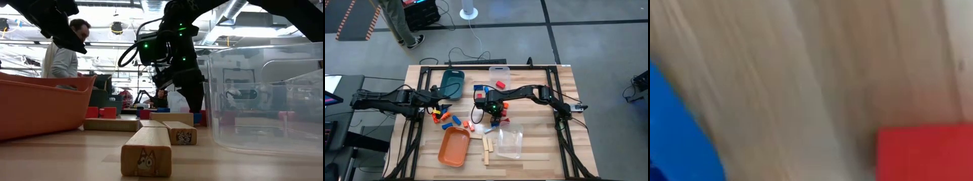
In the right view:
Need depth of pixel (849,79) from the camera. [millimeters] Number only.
102

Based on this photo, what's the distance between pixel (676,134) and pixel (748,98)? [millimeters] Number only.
19

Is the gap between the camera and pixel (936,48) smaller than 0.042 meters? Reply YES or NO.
NO

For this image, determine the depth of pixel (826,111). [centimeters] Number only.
10.8

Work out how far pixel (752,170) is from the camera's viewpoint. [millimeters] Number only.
120

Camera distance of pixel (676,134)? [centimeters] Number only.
10.2

